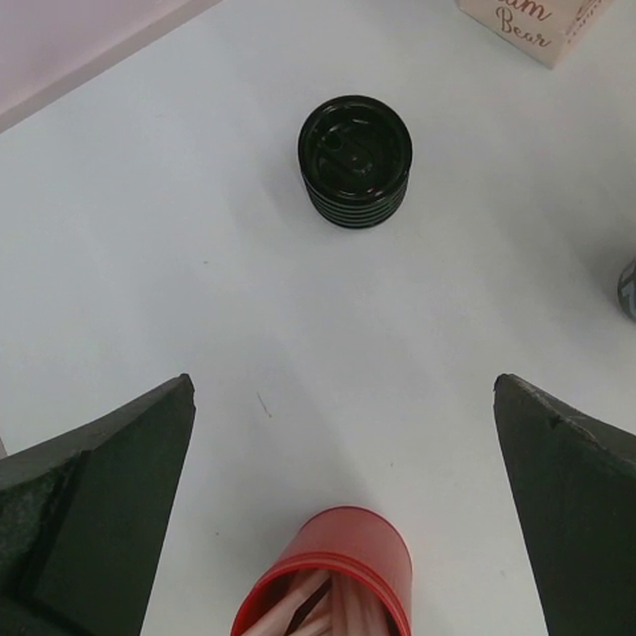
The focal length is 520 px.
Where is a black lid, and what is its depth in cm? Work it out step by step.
Location: (357, 151)
Endpoints: (355, 96), (355, 227)
Apparent size = 227 − 96 = 131 px
Actual size ≈ 10.5 cm
Distance = focal length × actual size ÷ apparent size = 520 × 10.5 ÷ 131 = 41.7 cm
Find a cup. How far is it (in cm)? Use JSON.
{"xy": [350, 542], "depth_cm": 34.2}
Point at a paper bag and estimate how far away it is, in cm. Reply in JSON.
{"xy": [545, 27], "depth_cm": 43.2}
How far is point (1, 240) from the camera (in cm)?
52.0
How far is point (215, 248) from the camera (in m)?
0.489
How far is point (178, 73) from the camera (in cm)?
52.3
